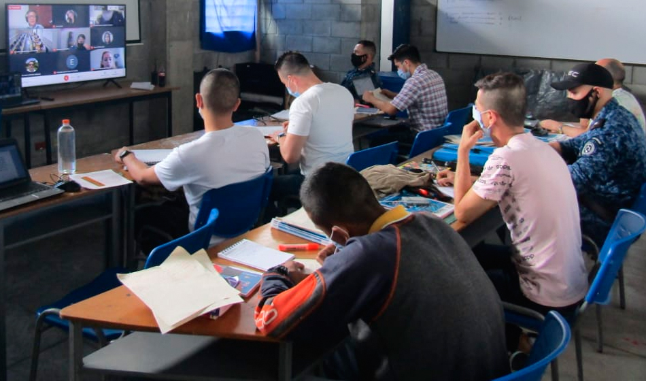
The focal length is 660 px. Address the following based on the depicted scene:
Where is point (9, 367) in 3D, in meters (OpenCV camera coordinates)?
(-1.36, 0.77, 2.87)

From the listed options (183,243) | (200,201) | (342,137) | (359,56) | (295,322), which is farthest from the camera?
(359,56)

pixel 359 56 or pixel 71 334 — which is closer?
pixel 71 334

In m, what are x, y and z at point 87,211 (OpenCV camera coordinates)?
(-1.14, 0.10, 3.20)

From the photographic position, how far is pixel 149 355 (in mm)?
1897

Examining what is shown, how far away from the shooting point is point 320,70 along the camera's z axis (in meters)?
7.80

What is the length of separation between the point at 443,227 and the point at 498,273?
1.00 metres

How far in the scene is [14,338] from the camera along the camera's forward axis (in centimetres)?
311

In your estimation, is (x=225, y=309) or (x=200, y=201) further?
(x=200, y=201)

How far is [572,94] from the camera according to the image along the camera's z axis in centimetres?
354

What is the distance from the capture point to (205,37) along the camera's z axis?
7.33m

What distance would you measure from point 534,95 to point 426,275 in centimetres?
561

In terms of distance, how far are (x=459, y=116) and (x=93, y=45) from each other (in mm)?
3285

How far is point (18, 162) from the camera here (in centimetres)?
290

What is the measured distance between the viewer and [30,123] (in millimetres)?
5648

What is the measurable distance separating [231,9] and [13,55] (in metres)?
3.01

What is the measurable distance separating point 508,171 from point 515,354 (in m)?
0.65

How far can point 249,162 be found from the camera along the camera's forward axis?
298 centimetres

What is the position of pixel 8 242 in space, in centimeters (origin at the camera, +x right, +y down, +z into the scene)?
(-129, 21, 271)

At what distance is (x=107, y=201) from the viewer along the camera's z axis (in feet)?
10.7

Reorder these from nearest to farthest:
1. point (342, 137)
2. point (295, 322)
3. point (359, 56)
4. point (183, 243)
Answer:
point (295, 322), point (183, 243), point (342, 137), point (359, 56)

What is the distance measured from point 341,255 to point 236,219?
1417mm

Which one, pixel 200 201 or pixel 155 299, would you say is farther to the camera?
pixel 200 201
